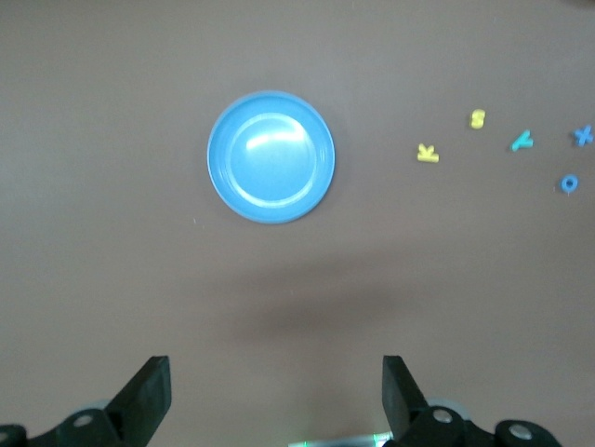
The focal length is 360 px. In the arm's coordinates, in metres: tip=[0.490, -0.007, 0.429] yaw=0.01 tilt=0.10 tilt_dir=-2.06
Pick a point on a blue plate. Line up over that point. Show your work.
Blue plate: pixel (271, 156)
Spot straight below the gripper: (306, 219)
Offset right in the image ≈ -0.053 m
Offset up in the image ≈ 0.102 m
Image right, in the arm's axes = (cos(yaw), sin(yaw)) = (cos(0.01), sin(0.01)) = (1.000, 0.010)
Image up, in the arm's axes = (-sin(yaw), cos(yaw)) = (-0.010, 1.000)
Move = offset right · image right + offset up · image up = -0.053 · (1.000, 0.010) + 0.102 · (-0.010, 1.000) = (-0.054, 0.101) m
Target = tip + move = (0.490, -0.007) + (-0.054, 0.101) = (0.436, 0.094) m
Length of the move = √((-0.054)² + 0.101²) = 0.115 m
Lined up already (within 0.02 m)? 0.115 ≥ 0.02, so no
